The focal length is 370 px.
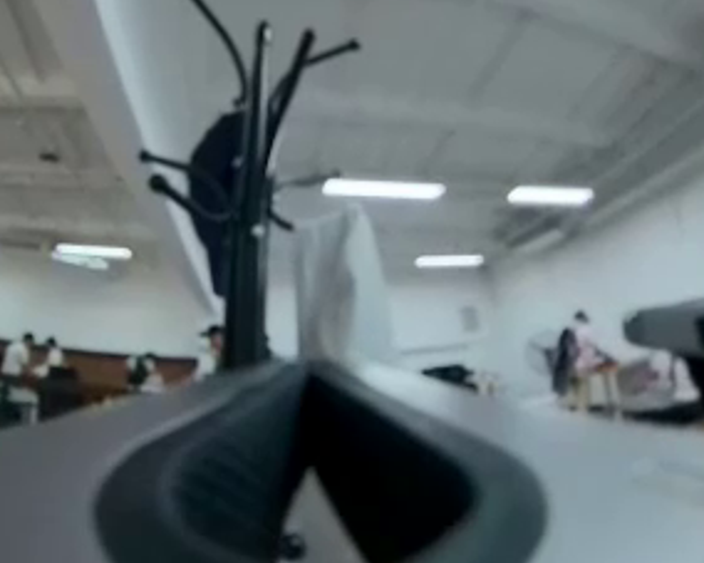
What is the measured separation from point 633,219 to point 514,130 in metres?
2.572

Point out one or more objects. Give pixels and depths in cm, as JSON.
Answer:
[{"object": "garment", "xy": [343, 288], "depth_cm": 39.1}, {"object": "rack", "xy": [244, 179], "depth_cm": 43.8}]

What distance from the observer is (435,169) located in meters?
4.823

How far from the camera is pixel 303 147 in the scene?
13.189ft

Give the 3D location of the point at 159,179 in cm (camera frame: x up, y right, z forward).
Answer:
(9.8, -19.8, 34.3)

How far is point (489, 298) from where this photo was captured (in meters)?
7.199

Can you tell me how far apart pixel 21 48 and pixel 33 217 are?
10.116 ft

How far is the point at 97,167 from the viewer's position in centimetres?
373.8

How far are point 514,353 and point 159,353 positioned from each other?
596.4 centimetres

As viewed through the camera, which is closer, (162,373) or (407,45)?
(407,45)

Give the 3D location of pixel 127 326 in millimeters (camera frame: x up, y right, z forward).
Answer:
(-843, -3443, 5340)

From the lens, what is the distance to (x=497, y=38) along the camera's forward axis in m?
2.793

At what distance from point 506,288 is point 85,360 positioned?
7243 mm

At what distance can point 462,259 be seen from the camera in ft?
21.676

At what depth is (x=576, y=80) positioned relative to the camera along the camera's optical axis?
339.8cm

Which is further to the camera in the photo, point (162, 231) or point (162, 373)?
point (162, 373)

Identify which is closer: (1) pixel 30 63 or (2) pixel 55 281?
(1) pixel 30 63

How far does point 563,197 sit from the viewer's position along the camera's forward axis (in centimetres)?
416.5
